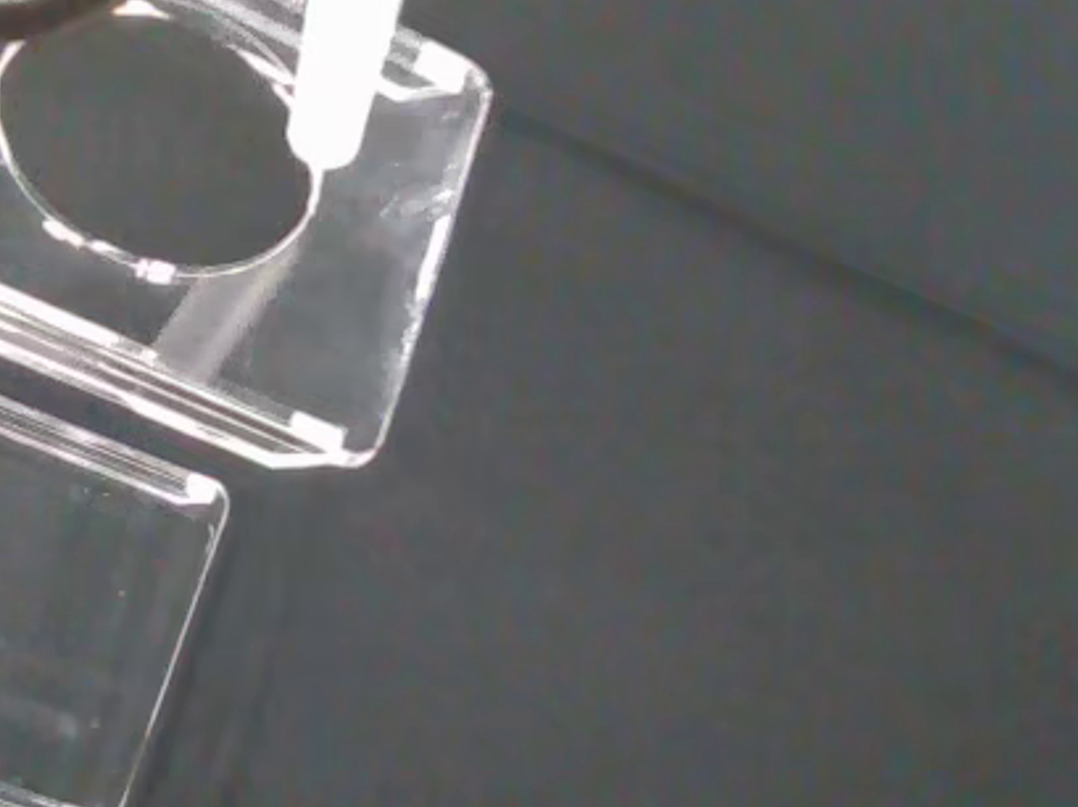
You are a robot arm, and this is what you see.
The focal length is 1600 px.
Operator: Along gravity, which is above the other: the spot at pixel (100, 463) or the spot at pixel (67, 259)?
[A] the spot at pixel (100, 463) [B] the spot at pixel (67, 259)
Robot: B
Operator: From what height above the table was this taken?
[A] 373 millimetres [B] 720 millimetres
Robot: A
